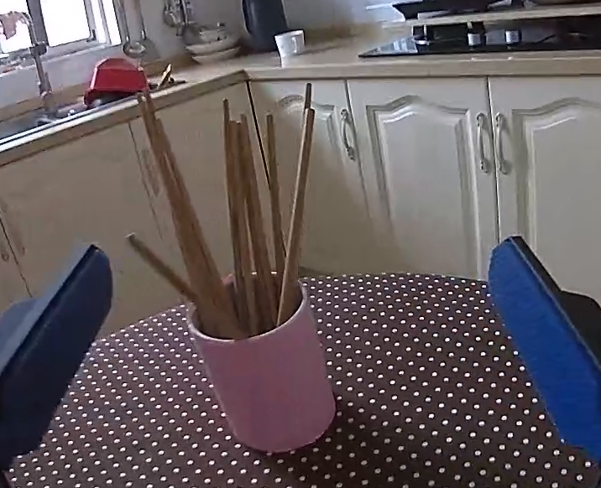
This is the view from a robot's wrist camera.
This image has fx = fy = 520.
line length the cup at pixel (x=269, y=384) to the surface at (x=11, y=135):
119 cm
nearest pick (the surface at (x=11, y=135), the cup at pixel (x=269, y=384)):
The cup at pixel (x=269, y=384)
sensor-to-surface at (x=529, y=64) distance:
95 cm
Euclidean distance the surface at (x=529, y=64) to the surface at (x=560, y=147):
19 cm
